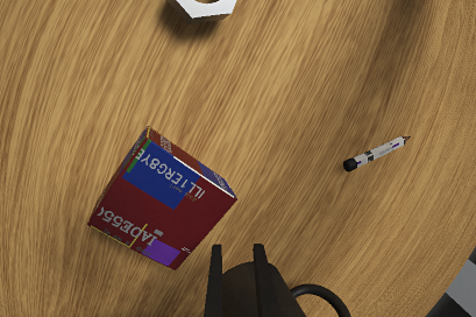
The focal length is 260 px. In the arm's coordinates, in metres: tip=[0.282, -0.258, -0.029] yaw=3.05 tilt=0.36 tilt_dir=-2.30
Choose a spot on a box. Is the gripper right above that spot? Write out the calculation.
Box: pixel (161, 201)
Spot straight below the gripper: (214, 197)
Gap right in the image ~ -0.038 m
Gap up in the image ~ 0.018 m
Image right, in the arm's axes = (cos(yaw), sin(yaw)) = (cos(3.05), sin(3.05)) = (-0.996, 0.091)
Image up, in the arm's axes = (-sin(yaw), cos(yaw)) = (-0.091, -0.996)
Move = gap right * image right + gap up * image up = -0.038 * (-0.996, 0.091) + 0.018 * (-0.091, -0.996) = (0.036, -0.021) m
Goal = tip + move = (0.282, -0.258) + (0.036, -0.021) = (0.318, -0.279) m
Distance to move = sqrt(0.036**2 + (-0.021)**2) = 0.042 m
Lined up (within 0.02 m)? 0.042 >= 0.02, so no
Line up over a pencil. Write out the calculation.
Pencil: pixel (374, 153)
Spot straight below the gripper: (214, 197)
Gap right in the image ~ 0.139 m
Gap up in the image ~ 0.028 m
Image right, in the arm's axes = (cos(yaw), sin(yaw)) = (cos(3.05), sin(3.05)) = (-0.996, 0.091)
Image up, in the arm's axes = (-sin(yaw), cos(yaw)) = (-0.091, -0.996)
Move = gap right * image right + gap up * image up = 0.139 * (-0.996, 0.091) + 0.028 * (-0.091, -0.996) = (-0.141, -0.015) m
Goal = tip + move = (0.282, -0.258) + (-0.141, -0.015) = (0.141, -0.273) m
Distance to move = sqrt((-0.141)**2 + (-0.015)**2) = 0.142 m
Already lined up (within 0.02 m)? 0.142 >= 0.02, so no
